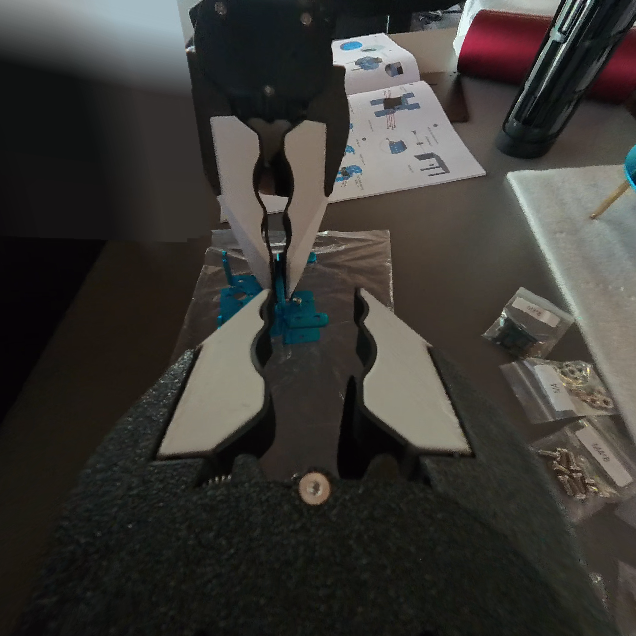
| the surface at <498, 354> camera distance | 19.3 cm |
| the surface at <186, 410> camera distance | 7.1 cm |
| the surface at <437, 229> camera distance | 25.5 cm |
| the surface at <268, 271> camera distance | 15.4 cm |
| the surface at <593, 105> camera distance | 32.2 cm |
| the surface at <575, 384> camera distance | 17.6 cm |
